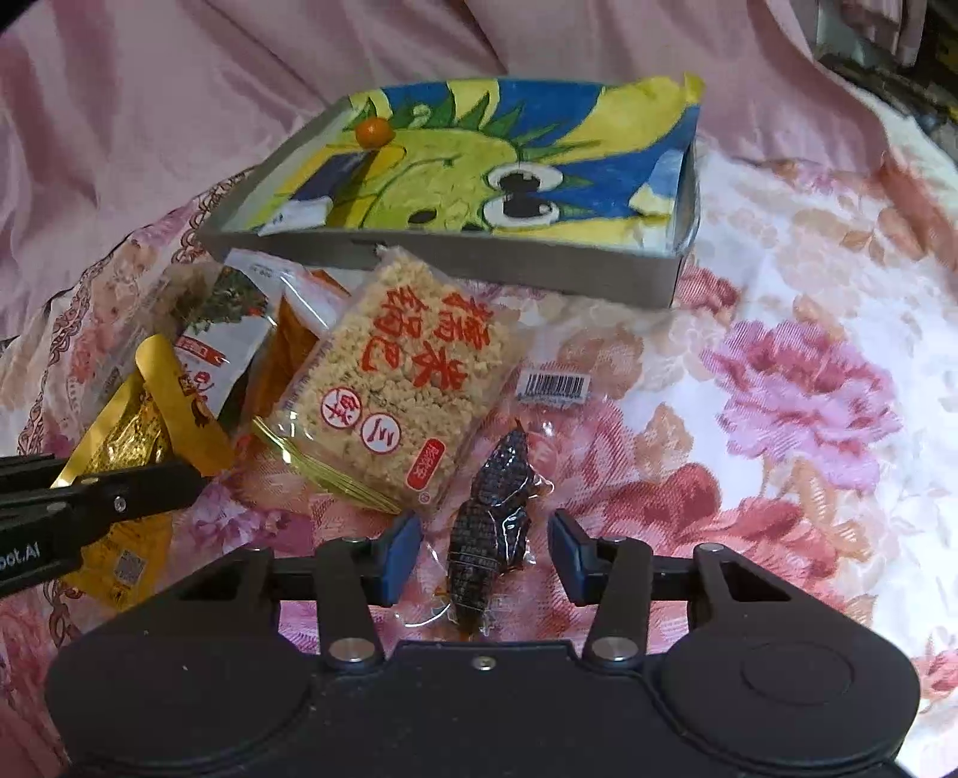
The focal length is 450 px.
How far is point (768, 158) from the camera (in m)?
0.263
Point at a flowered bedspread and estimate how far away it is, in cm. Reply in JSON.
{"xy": [808, 383], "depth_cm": 18.3}
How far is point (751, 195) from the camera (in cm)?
24.4
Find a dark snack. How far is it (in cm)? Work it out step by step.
Location: (493, 515)
Edges: (457, 515), (526, 541)
Apparent size = √((526 − 457)² + (541 − 515)²) = 74 px
True size ≈ 3.0 cm
Distance from the camera = focal length × true size ÷ apparent size = 450 × 3.0 ÷ 74 = 18.2 cm
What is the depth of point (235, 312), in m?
0.227
